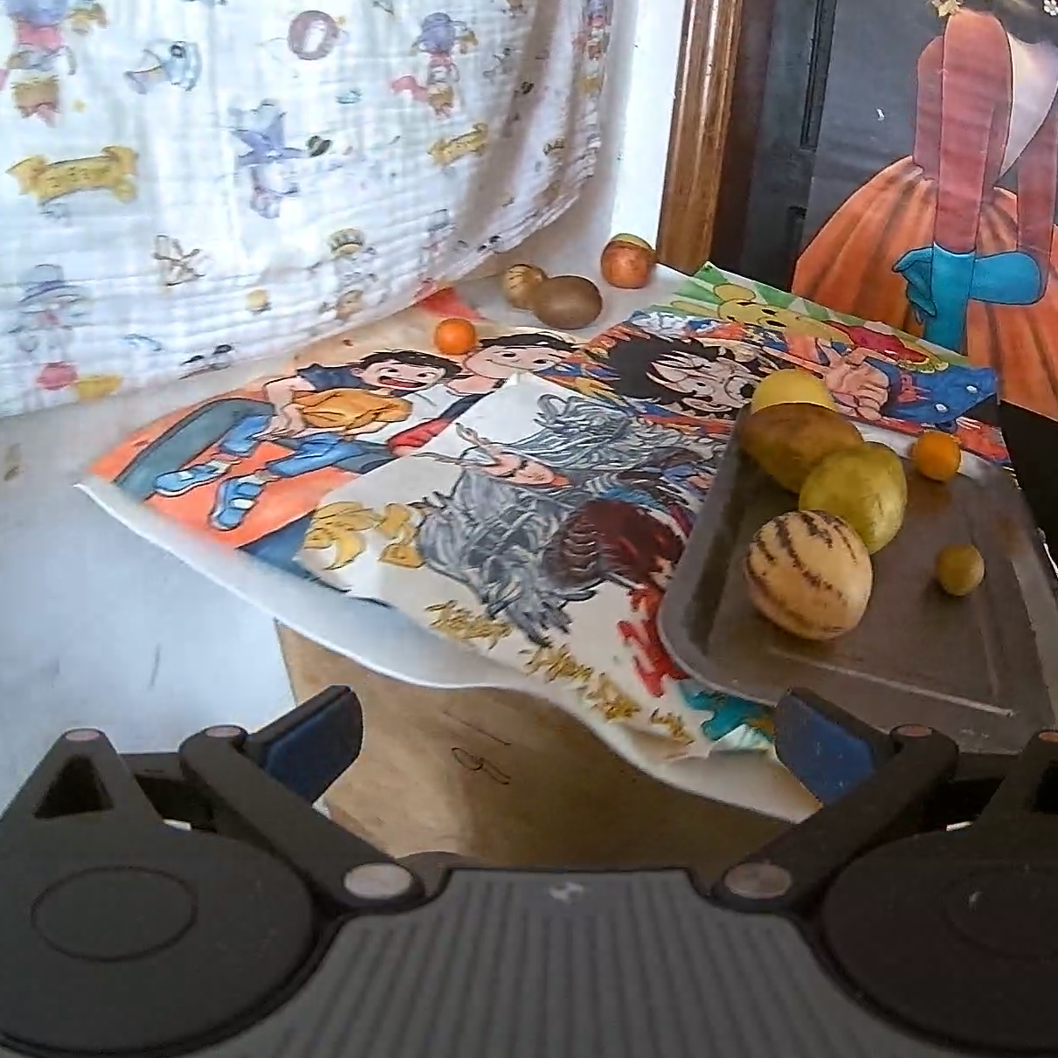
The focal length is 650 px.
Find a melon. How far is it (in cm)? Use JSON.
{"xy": [808, 574], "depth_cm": 22.8}
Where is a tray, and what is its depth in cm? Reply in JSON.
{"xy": [991, 673], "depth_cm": 24.0}
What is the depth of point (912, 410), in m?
0.493
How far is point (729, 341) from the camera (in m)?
0.582
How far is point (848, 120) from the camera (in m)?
0.779
